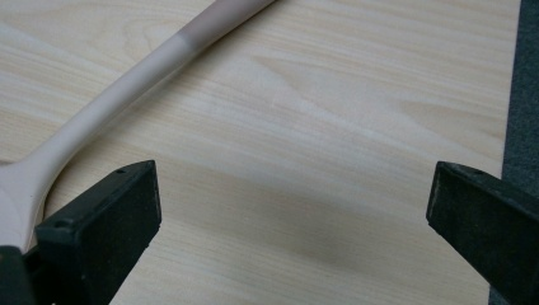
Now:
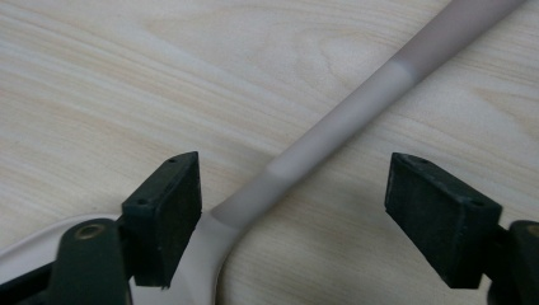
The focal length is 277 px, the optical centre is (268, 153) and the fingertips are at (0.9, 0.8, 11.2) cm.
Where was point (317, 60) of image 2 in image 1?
[141, 42]
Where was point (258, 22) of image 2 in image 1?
[97, 15]
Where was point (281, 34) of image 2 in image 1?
[114, 24]
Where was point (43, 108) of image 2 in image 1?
out of view
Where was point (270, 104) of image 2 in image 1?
[102, 75]
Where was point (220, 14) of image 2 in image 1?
[66, 10]
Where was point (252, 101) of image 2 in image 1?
[88, 73]
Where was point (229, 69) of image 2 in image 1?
[71, 50]
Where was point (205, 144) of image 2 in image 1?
[47, 108]
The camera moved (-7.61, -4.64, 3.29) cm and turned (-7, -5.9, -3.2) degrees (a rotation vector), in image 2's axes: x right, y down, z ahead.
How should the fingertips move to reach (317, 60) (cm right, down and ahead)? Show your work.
Match in image 1: (141, 42)
Lens distortion: small
Corrected for the turn = (141, 42) rotated by (7, 5.9, 3.2) degrees = (175, 0)
Disparity in x = 175 − 317 = -142 px
Pixels from centre = 175 − 268 = -93 px
Depth = (focal length × move right − pixels from centre × move ahead) ÷ disparity = (277 × (-7.61) − (-93) × 3.29) ÷ (-142) = (-2107.97 − (-305.97)) ÷ (-142) = -1802 ÷ (-142) = 12.7 cm
Right of the camera = (x − centre x) × depth ÷ focal length = (317 − 268) × 12.7 ÷ 277 = 2.2 cm
Down from the camera = (y − centre y) × depth ÷ focal length = (60 − 153) × 12.7 ÷ 277 = -4.3 cm
From the fingertips = (right, down, depth) − fingertips = (2.2, -4.3, 12.7) − (0.9, 0.8, 11.2) = (1.3, -5.1, 1.5) cm
Between the fingers? no
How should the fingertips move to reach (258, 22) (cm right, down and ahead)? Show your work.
Match in image 1: (97, 15)
Lens distortion: small
Corrected for the turn = (97, 15) rotated by (7, 5.9, 3.2) degrees = (132, -30)
Disparity in x = 132 − 258 = -126 px
Pixels from centre = 132 − 268 = -136 px
Depth = (focal length × move right − pixels from centre × move ahead) ÷ disparity = (277 × (-7.61) − (-136) × 3.29) ÷ (-126) = (-2107.97 − (-447.44)) ÷ (-126) = -1660.53 ÷ (-126) = 13.2 cm
Right of the camera = (x − centre x) × depth ÷ focal length = (258 − 268) × 13.2 ÷ 277 = -0.5 cm
Down from the camera = (y − centre y) × depth ÷ focal length = (22 − 153) × 13.2 ÷ 277 = -6.2 cm
From the fingertips = (right, down, depth) − fingertips = (-0.5, -6.2, 13.2) − (0.9, 0.8, 11.2) = (-1.4, -7.0, 2.0) cm
Between the fingers? no
